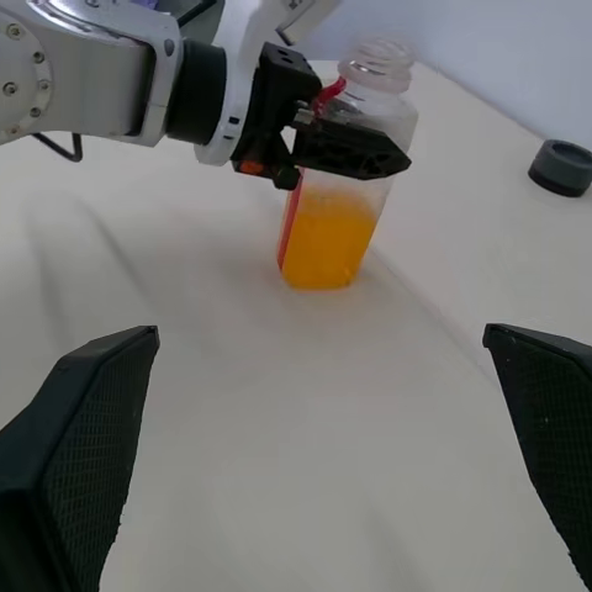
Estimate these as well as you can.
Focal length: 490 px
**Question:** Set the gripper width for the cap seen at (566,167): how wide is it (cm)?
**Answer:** Somewhere near 5.7 centimetres.

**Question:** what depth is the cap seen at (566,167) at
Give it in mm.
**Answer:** The depth is 479 millimetres.

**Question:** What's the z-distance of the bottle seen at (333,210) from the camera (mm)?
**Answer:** Maybe 288 millimetres.

